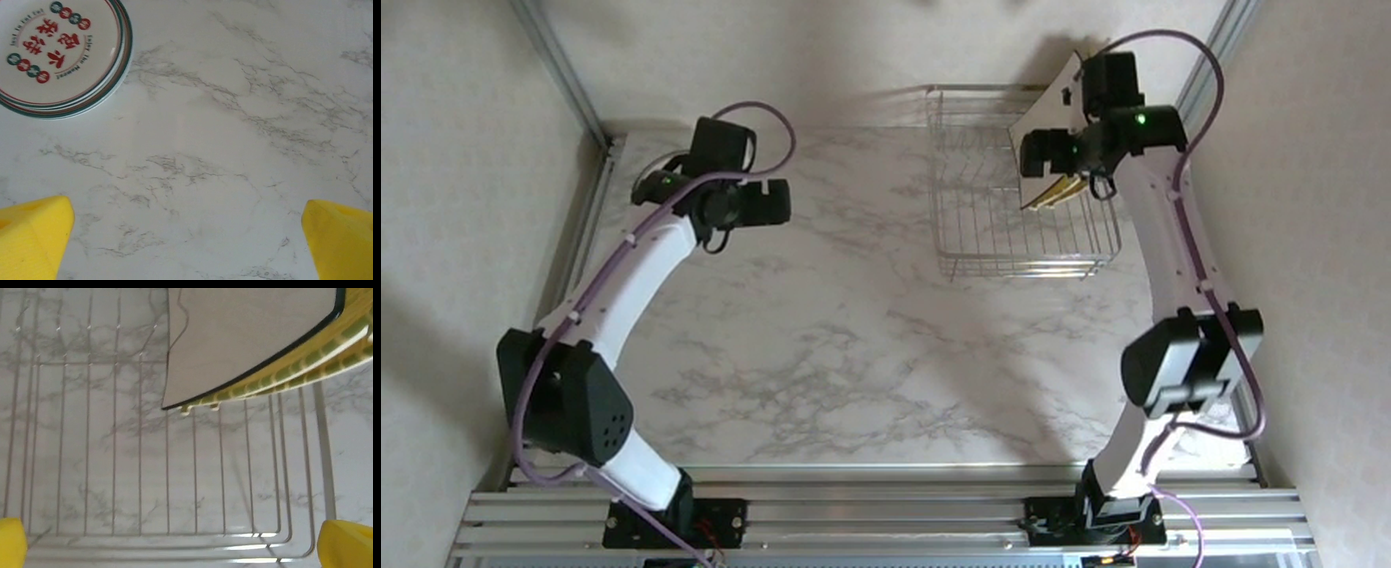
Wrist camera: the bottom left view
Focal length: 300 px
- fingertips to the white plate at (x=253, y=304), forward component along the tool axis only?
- Approx. 159 mm.
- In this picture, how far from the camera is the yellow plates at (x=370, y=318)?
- Approx. 146 mm.
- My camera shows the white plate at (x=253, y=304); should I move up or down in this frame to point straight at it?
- Up.
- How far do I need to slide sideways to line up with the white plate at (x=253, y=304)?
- Right: 58 mm.
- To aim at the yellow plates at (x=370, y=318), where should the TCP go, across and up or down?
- Right: 98 mm, then up: 56 mm.
